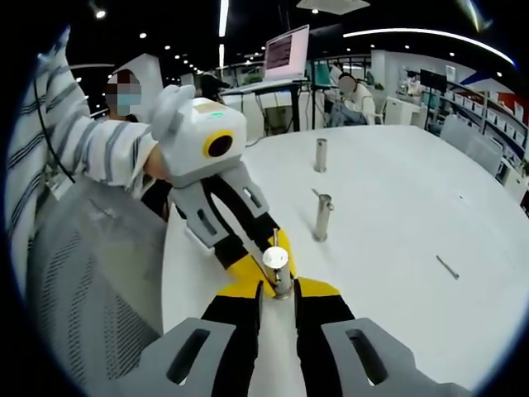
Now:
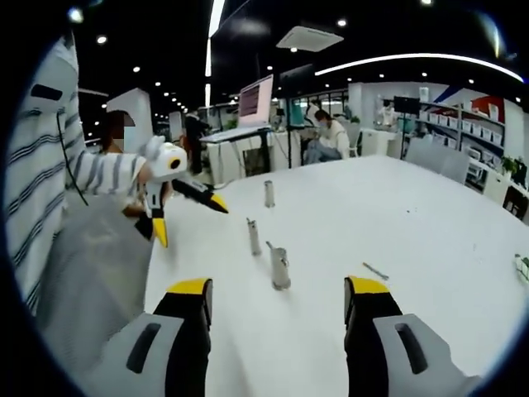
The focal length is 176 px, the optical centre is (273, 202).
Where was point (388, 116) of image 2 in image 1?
[413, 87]
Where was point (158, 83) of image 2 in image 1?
[167, 47]
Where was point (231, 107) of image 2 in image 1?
[247, 67]
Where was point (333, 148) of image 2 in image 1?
[358, 112]
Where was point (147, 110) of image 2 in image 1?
[157, 74]
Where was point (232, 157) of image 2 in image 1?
[257, 113]
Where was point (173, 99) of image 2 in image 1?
[185, 61]
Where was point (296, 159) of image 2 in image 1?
[319, 120]
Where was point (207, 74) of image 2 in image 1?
[221, 35]
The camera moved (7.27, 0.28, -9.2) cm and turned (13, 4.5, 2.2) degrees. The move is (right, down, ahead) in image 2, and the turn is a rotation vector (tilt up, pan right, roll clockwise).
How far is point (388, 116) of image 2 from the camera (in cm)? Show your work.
Same point in image 1: (413, 87)
Lens distortion: too large to triangulate
Depth by eye ≈ 320.4 cm
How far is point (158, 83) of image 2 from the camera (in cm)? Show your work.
Same point in image 1: (167, 47)
Lens distortion: too large to triangulate
Depth by eye ≈ 308.1 cm
